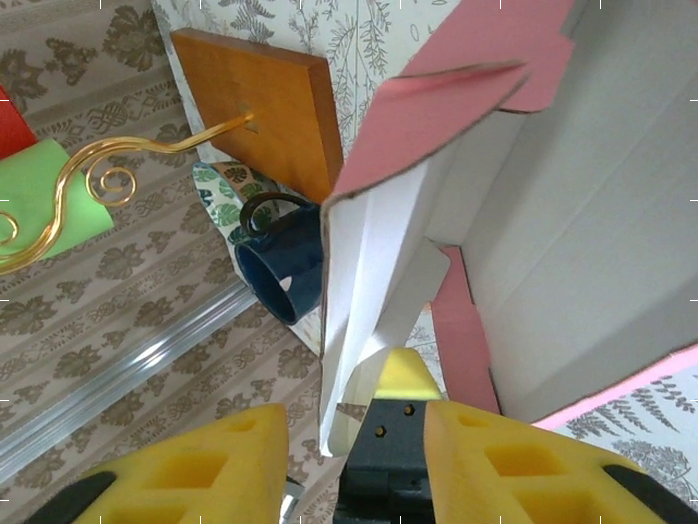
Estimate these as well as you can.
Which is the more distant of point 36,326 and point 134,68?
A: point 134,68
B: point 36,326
B
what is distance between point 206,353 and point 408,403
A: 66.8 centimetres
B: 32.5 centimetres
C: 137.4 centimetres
A
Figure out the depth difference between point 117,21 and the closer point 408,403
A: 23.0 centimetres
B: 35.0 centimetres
A
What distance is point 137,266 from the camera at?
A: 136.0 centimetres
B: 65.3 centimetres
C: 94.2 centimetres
B
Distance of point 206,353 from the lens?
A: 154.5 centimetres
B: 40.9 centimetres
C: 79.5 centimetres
C
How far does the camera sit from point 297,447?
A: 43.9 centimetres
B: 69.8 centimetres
B
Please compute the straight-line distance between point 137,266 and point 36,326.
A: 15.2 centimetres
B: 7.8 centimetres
A
